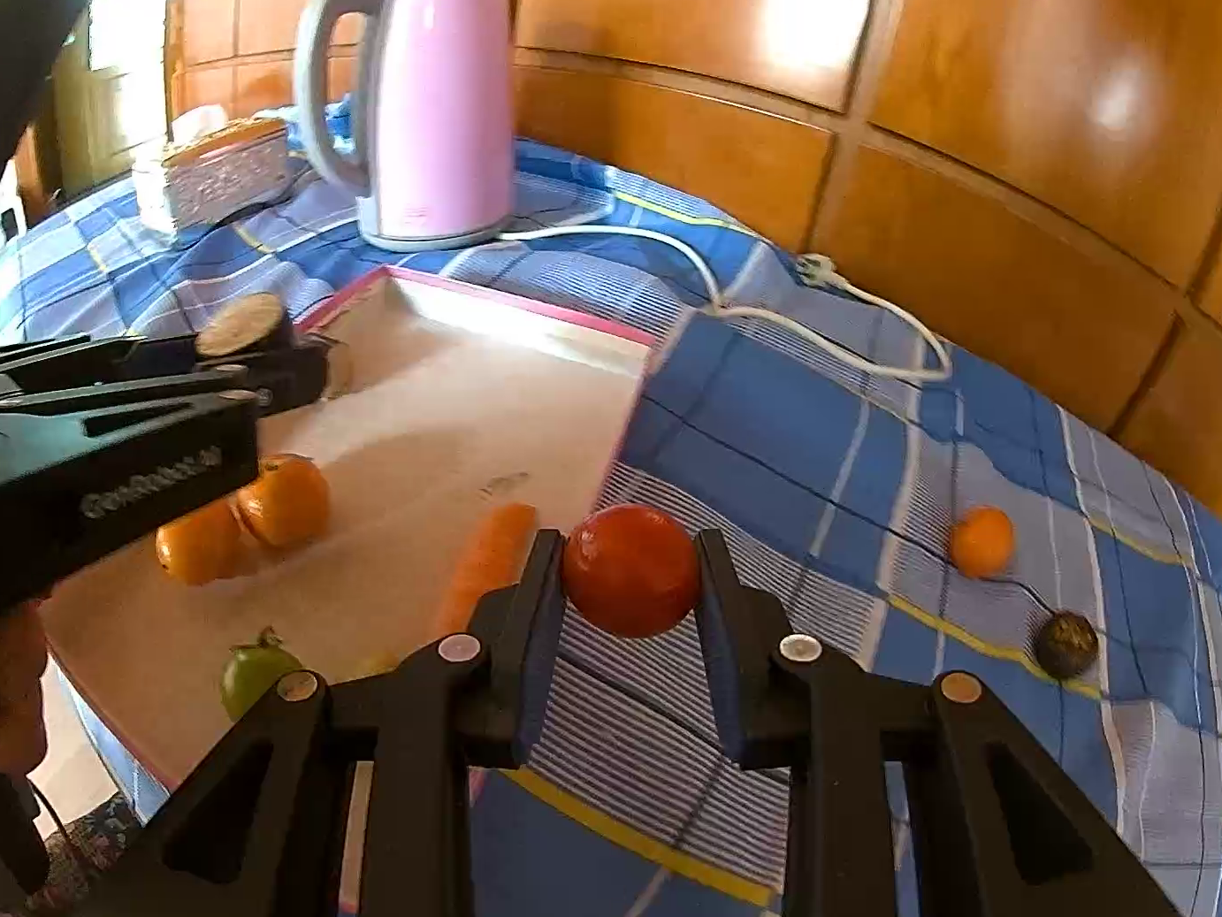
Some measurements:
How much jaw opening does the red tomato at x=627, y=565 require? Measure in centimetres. 2.8 cm.
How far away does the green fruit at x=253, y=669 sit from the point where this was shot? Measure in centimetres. 12.3 cm.
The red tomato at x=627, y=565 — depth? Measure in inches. 4.0 in.
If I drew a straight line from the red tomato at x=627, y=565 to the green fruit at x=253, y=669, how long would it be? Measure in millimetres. 129 mm.
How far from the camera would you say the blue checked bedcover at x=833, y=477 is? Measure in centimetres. 28.8 cm.
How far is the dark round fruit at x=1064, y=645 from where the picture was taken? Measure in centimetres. 19.1 cm.
